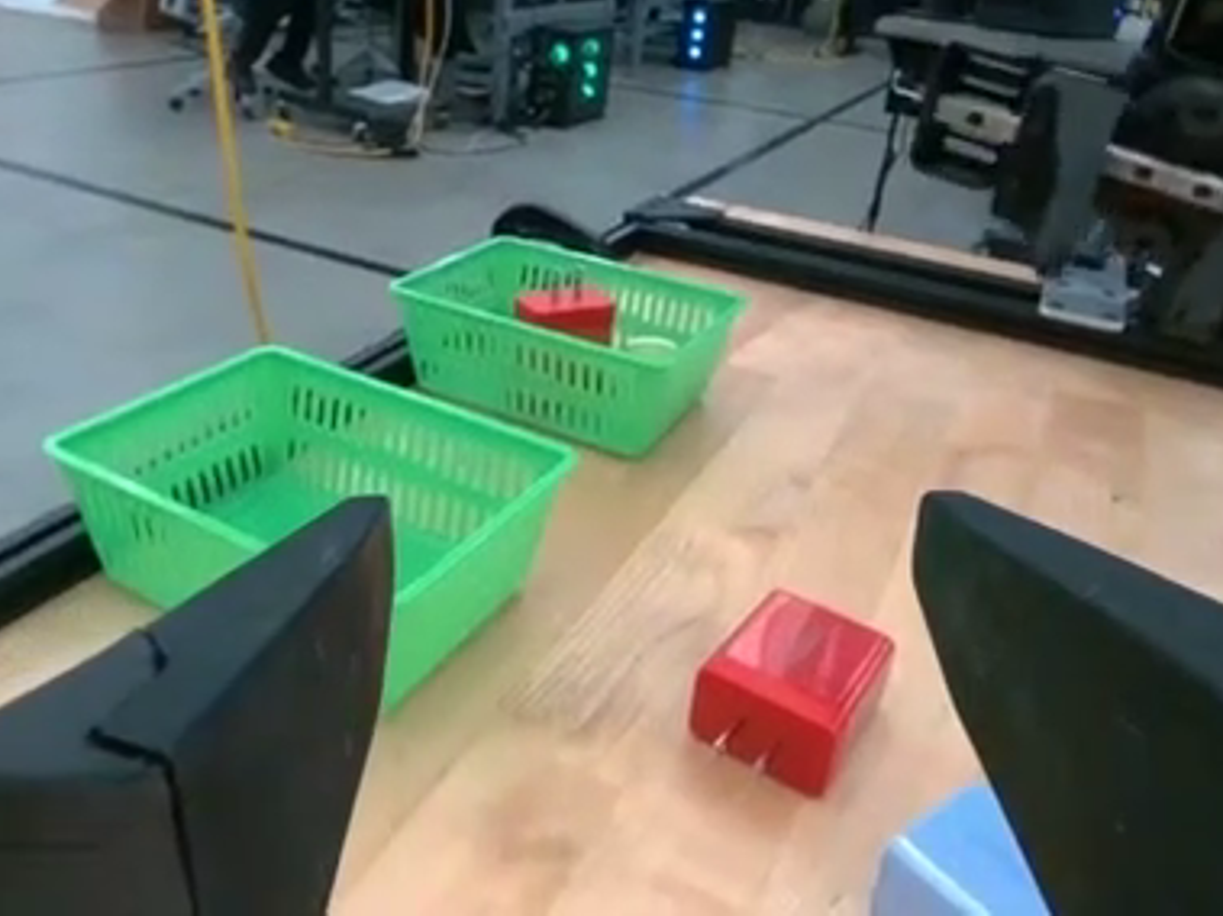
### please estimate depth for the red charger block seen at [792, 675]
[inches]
12.2 in

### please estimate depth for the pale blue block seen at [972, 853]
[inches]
9.9 in

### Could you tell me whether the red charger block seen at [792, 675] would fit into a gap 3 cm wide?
No

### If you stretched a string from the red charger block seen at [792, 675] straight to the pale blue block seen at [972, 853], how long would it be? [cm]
7.1 cm

